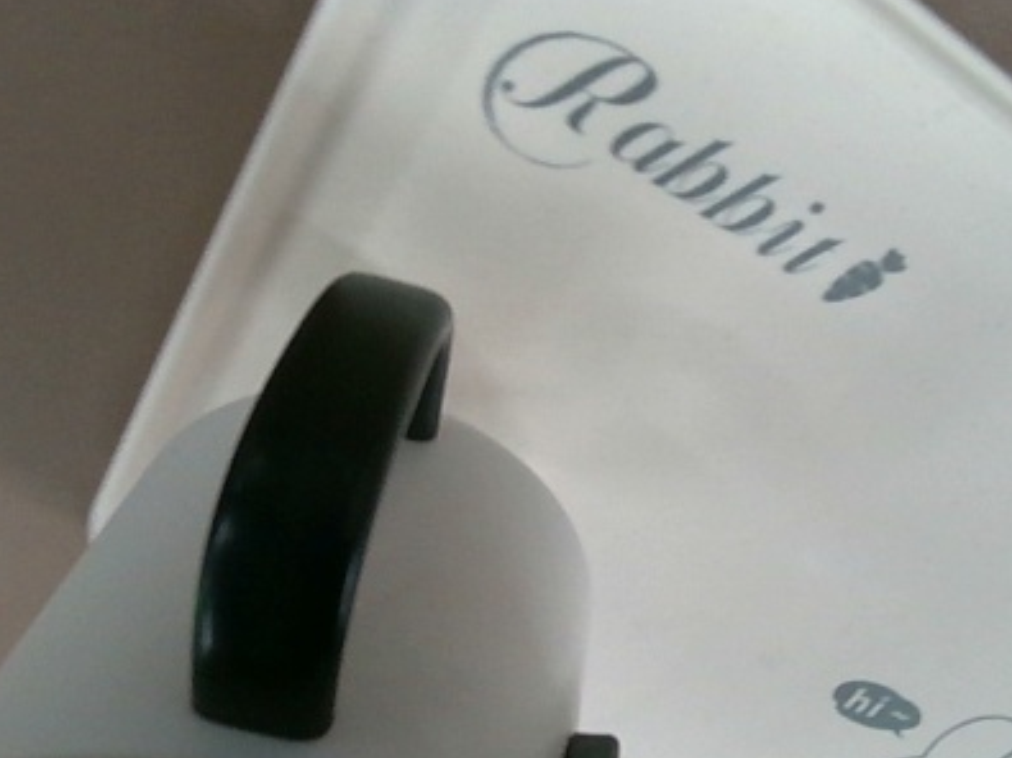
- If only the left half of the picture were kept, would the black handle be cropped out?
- no
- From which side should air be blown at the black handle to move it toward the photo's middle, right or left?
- left
